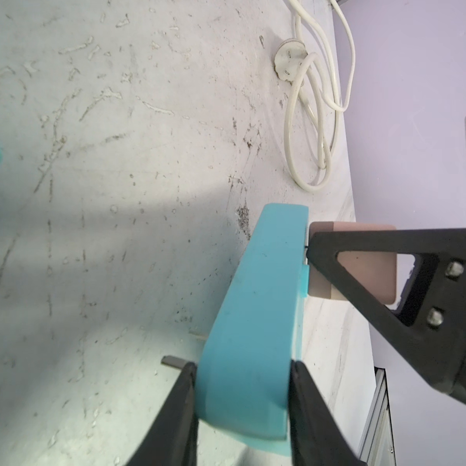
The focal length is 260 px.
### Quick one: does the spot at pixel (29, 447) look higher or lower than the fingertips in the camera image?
lower

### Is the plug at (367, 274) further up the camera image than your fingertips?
yep

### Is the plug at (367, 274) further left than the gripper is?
nope

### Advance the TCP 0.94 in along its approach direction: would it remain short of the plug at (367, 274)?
yep

